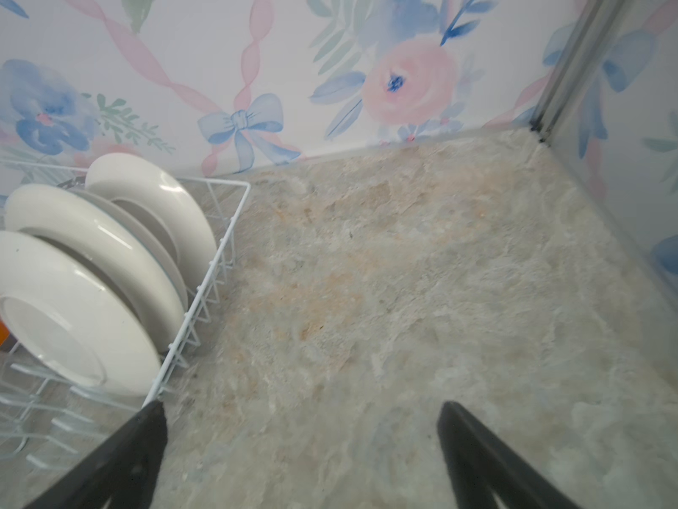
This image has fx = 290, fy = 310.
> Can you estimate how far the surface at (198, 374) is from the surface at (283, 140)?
around 375 mm
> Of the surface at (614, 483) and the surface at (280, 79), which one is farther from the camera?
the surface at (280, 79)
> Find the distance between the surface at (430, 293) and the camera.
around 357 mm
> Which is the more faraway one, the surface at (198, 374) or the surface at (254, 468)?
the surface at (198, 374)
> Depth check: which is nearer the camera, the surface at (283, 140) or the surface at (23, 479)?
the surface at (23, 479)
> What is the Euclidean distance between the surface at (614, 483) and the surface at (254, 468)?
around 302 mm
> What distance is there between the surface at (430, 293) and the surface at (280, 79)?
around 358 mm
